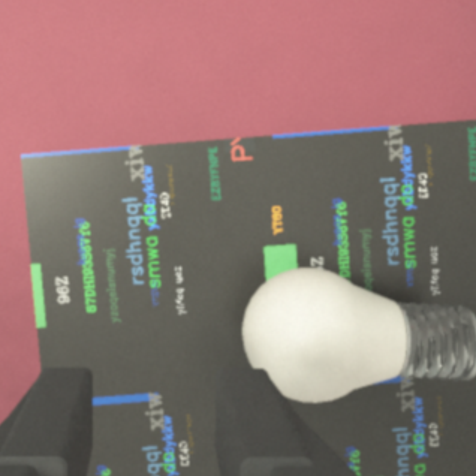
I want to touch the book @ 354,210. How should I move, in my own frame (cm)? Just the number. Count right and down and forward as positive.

7.5, -3.1, 10.9

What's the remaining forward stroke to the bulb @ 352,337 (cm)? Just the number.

6.6

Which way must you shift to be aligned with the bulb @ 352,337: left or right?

right

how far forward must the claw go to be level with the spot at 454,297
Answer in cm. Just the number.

10.9

